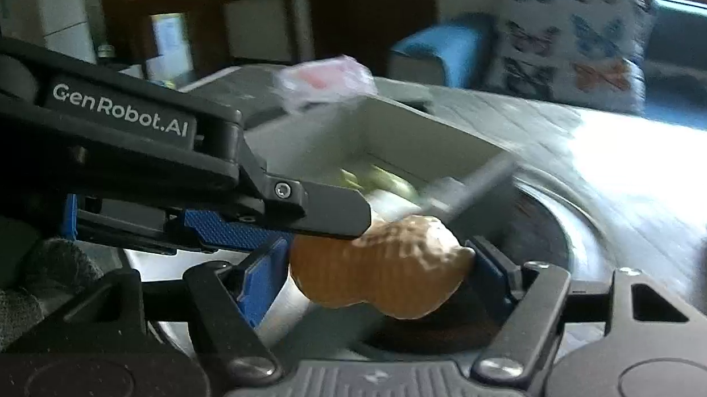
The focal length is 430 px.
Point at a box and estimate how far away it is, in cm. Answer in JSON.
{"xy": [355, 134], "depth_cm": 44.6}
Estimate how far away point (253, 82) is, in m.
0.743
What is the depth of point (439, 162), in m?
0.378
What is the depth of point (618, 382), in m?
0.048
